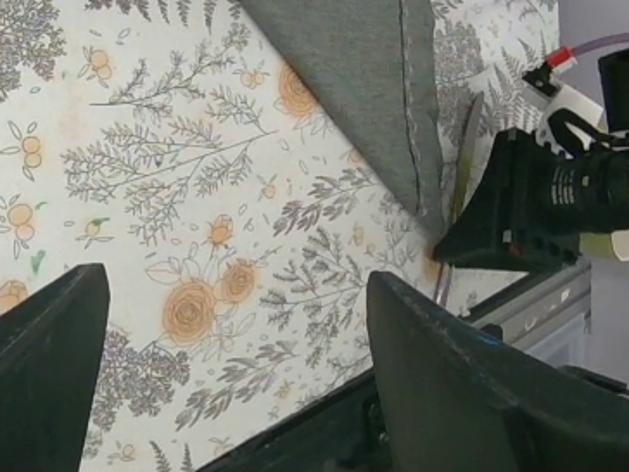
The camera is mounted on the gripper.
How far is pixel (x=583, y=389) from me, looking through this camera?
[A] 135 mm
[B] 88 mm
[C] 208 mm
B
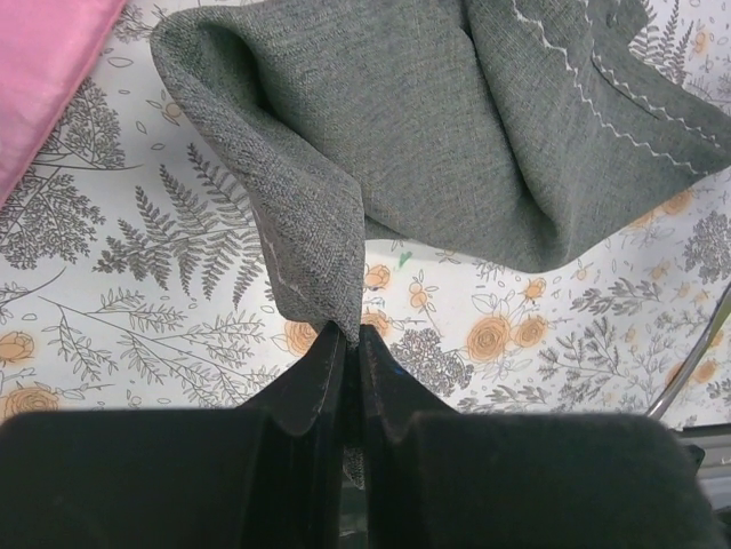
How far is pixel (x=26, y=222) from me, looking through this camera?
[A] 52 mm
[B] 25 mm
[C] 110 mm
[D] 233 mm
D
